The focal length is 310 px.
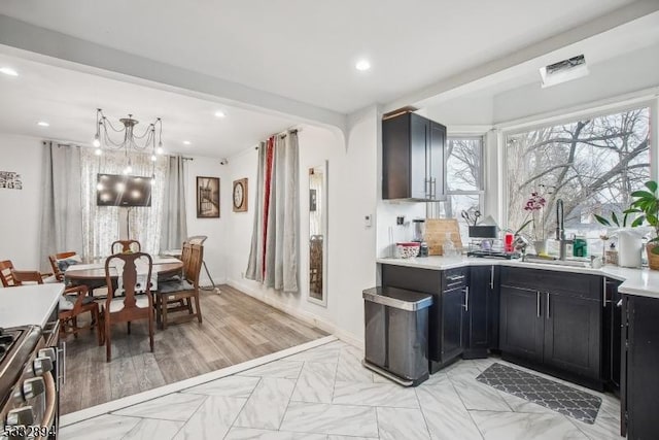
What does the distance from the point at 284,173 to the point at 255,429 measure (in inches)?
121

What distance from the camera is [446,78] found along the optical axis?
8.61ft

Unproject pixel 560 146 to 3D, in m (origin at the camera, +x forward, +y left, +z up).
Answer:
(3.22, -2.37, 0.75)

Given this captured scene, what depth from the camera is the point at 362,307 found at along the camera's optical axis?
127 inches

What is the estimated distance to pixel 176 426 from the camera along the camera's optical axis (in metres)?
1.99

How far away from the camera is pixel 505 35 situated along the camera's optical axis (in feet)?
6.58

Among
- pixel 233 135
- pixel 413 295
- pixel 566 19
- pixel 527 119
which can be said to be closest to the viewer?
pixel 566 19

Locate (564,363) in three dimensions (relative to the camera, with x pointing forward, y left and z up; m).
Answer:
(2.47, -1.85, -1.12)

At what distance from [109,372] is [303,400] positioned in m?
1.73

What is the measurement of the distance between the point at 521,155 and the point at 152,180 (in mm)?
5473

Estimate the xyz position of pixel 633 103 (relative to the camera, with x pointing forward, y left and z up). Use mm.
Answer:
(2738, -2648, 1013)

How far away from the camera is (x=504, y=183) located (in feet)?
11.6

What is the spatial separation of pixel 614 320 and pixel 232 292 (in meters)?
5.05

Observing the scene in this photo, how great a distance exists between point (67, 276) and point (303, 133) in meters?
3.05

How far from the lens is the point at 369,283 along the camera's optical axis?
3.16 metres

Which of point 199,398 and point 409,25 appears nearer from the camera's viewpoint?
point 409,25

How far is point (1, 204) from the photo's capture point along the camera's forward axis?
4.38 metres

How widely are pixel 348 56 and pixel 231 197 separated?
457cm

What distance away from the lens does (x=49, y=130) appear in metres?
4.23

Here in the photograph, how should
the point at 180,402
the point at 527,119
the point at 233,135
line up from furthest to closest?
the point at 233,135 → the point at 527,119 → the point at 180,402

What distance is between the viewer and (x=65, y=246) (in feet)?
15.4

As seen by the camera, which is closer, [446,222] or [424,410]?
[424,410]

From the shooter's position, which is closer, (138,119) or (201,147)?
(138,119)
